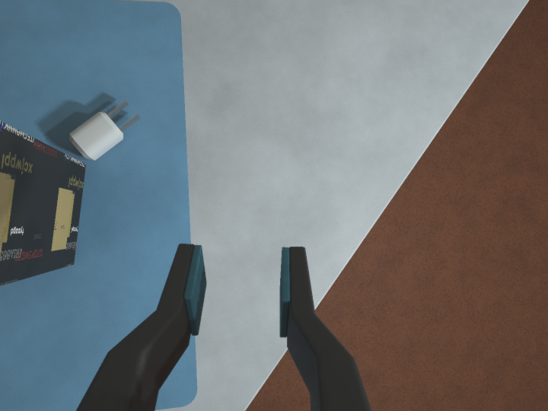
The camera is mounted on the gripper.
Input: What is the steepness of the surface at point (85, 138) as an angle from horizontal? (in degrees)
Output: around 0 degrees
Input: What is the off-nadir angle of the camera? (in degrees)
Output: around 10 degrees
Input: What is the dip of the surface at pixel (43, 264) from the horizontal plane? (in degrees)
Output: around 90 degrees
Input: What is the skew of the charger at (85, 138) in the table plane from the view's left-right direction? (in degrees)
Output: around 40 degrees
